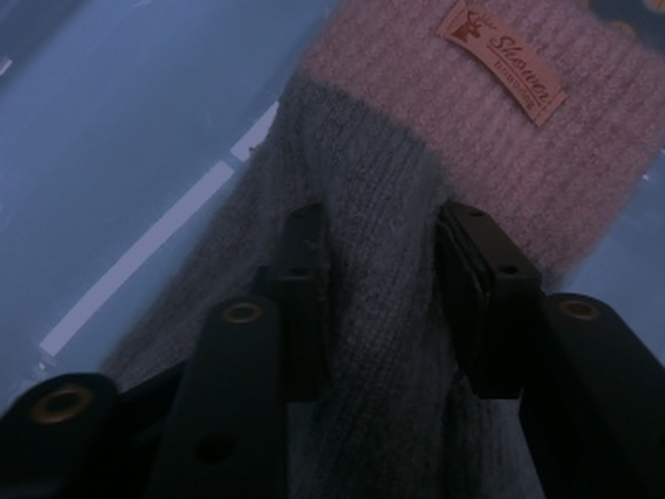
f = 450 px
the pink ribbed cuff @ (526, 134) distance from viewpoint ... 10 cm.
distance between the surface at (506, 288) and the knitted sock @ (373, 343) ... 3 cm.
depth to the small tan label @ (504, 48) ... 10 cm.
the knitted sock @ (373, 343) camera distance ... 9 cm.
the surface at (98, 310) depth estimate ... 13 cm.
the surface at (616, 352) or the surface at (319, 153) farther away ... The surface at (319, 153).
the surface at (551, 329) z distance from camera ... 7 cm.
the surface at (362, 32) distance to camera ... 11 cm.
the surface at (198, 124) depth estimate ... 14 cm.
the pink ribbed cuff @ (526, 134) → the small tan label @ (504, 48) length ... 2 cm.
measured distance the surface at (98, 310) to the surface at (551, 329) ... 12 cm.
